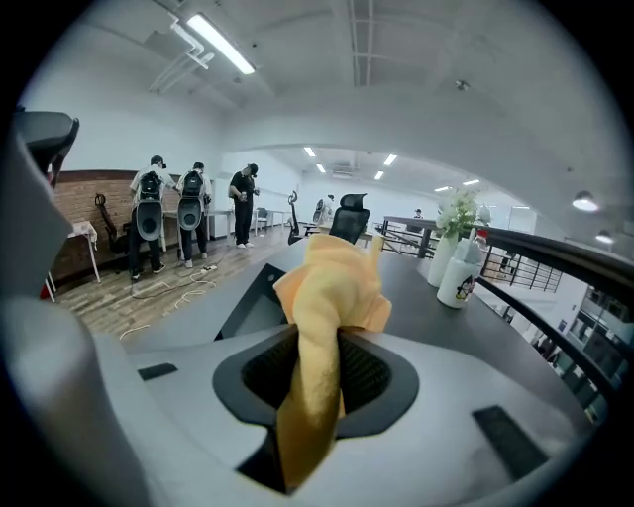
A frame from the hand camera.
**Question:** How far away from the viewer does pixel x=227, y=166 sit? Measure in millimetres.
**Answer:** 2967 millimetres.

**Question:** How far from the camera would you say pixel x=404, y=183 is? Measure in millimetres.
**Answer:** 4653 millimetres.

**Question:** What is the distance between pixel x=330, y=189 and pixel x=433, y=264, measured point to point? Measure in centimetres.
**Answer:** 544.0 centimetres.

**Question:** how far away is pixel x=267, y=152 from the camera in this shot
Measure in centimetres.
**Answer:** 416.1 centimetres.

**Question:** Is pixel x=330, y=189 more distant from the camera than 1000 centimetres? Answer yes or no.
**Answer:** No.

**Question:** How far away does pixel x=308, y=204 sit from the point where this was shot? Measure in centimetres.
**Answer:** 566.6 centimetres.

